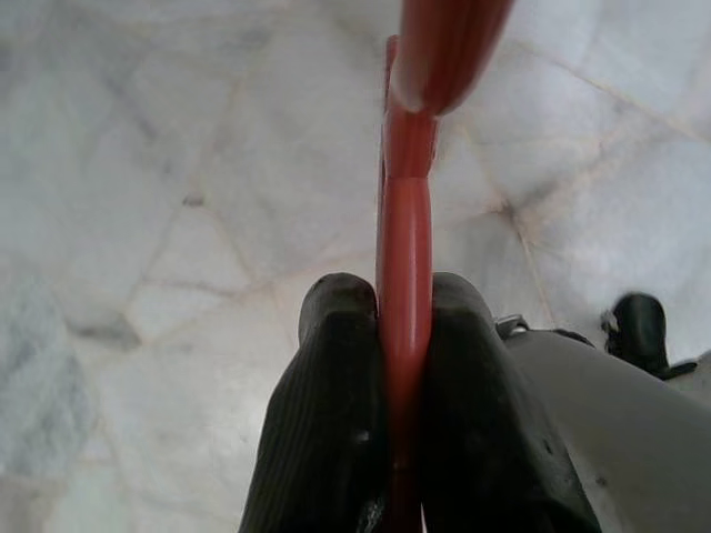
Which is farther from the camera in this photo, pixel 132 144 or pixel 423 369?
pixel 132 144

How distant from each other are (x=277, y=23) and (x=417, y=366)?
72.5 centimetres

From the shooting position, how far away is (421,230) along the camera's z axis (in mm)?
71

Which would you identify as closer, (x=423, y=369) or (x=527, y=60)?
(x=423, y=369)

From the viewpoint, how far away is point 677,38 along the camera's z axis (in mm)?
625

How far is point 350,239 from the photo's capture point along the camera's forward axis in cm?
65.8

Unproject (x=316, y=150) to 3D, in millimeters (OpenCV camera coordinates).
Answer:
(-64, -172, 666)

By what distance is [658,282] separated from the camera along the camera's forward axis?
0.63 m

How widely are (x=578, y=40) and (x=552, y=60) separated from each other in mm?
46

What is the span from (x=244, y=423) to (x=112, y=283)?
0.29 m

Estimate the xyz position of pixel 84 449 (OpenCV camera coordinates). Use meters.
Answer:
(-0.416, 0.277, 0.677)

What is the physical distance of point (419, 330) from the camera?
6.8 cm

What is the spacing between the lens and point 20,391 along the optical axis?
687 mm

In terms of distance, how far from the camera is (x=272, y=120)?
26.47 inches

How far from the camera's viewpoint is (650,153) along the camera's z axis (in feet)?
2.05

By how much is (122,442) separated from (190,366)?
0.16 metres

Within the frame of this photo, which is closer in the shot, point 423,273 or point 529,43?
point 423,273

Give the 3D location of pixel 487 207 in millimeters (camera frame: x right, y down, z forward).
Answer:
(181, -84, 637)

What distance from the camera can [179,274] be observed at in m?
0.68

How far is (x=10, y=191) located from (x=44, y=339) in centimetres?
27.5

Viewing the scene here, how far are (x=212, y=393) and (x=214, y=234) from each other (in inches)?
9.30
